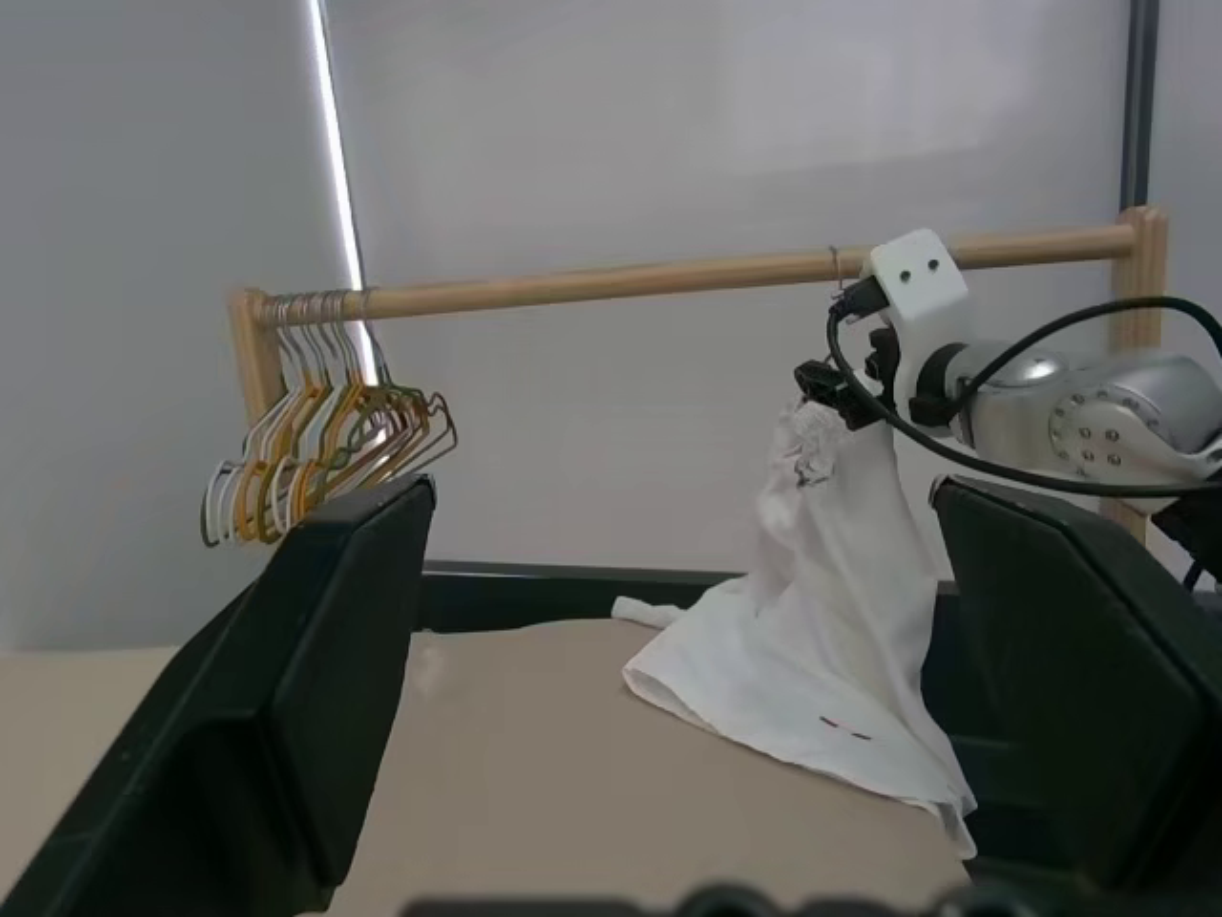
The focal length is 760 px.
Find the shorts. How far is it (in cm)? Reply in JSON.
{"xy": [825, 595], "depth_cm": 54.1}
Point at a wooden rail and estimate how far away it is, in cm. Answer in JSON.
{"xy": [650, 281], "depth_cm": 68.1}
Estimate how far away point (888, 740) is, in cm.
48.6
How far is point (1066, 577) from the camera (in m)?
0.07
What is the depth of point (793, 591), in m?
0.56
